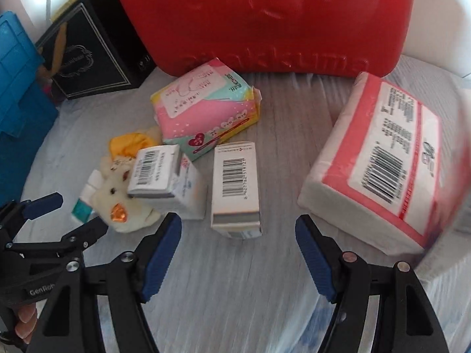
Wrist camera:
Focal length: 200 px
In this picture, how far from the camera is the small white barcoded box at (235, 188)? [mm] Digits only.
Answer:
124
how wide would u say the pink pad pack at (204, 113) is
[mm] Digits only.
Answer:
76
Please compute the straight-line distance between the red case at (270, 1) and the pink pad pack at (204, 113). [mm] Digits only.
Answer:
102
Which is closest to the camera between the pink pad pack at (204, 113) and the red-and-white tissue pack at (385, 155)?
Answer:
red-and-white tissue pack
